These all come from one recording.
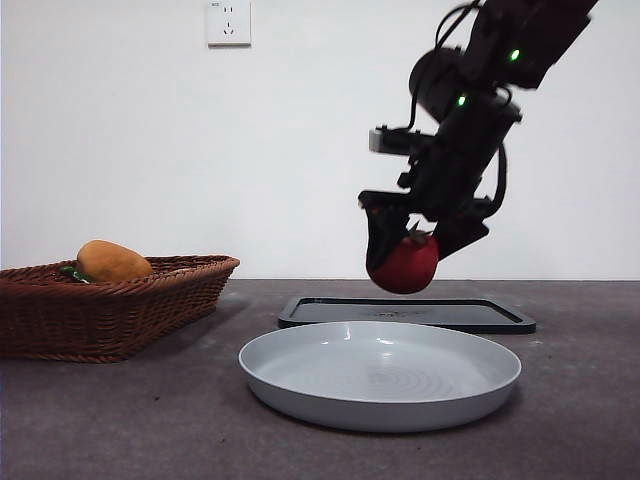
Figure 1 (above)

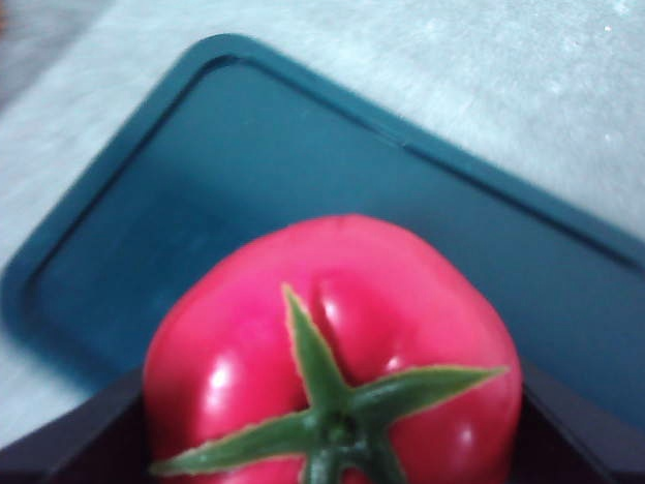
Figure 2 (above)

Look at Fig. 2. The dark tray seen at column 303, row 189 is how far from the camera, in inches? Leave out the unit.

7.8

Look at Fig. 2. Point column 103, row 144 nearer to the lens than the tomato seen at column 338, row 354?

No

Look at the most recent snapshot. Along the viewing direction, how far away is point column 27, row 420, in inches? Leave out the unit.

6.9

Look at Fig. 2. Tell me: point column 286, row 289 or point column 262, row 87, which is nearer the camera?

point column 286, row 289

